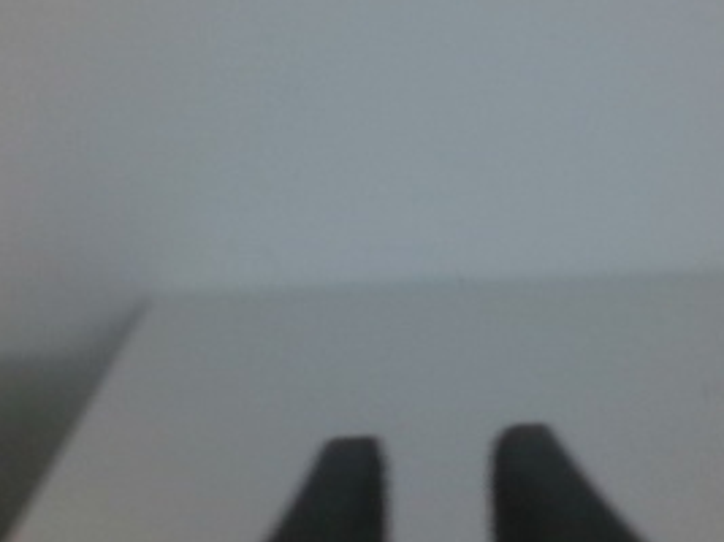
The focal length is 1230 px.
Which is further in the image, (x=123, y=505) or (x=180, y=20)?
(x=180, y=20)

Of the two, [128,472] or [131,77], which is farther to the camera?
[131,77]

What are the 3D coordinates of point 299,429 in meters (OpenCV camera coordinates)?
(-0.029, 0.074, 0.584)

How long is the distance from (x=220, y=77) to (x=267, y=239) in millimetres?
95

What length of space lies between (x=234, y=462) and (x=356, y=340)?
0.120 meters

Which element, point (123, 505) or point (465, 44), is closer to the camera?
point (123, 505)

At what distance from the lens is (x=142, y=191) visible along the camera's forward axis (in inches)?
26.65

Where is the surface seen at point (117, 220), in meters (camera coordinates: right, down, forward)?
(-0.135, -0.028, 0.686)

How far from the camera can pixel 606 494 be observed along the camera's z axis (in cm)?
50.5

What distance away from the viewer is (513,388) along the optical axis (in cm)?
59.6

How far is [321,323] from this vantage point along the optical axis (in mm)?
683

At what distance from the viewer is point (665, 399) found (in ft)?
1.875

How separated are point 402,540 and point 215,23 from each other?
0.949 ft

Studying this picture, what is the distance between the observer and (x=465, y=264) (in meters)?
0.678

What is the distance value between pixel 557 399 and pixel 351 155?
0.573 feet

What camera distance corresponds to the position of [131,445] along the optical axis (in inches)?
23.23

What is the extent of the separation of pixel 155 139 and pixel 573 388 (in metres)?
0.259

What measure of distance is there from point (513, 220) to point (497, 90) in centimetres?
7.4

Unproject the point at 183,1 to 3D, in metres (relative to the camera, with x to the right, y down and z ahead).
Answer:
(-0.092, -0.139, 0.632)

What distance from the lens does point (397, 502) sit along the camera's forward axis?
0.521 metres

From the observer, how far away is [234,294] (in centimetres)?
71.2
